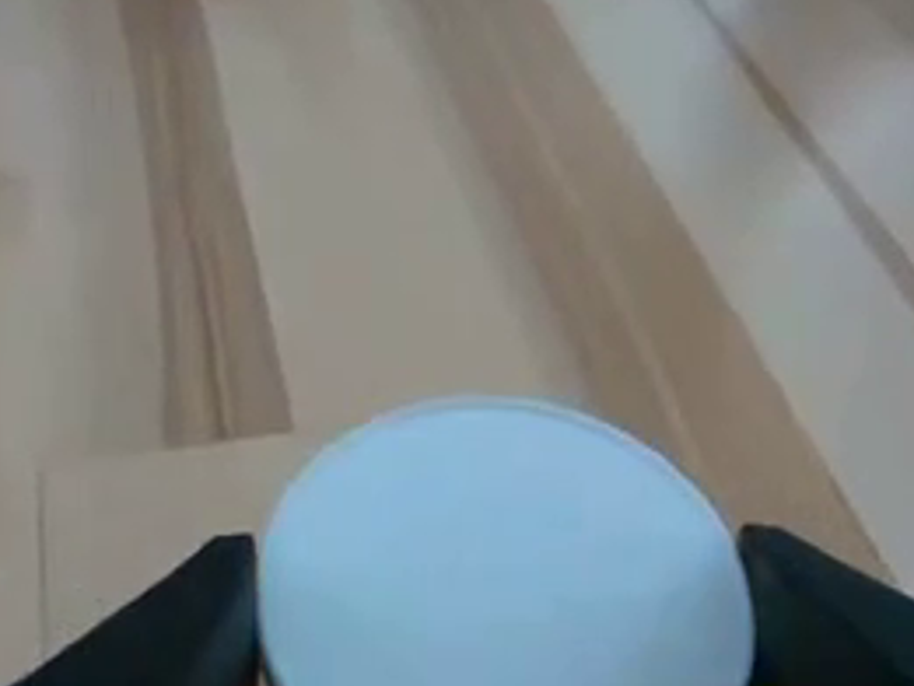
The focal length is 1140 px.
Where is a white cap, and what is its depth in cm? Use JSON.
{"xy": [506, 607], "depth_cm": 9.7}
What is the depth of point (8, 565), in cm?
17.7
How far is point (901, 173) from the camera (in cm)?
25.7
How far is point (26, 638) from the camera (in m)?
0.17
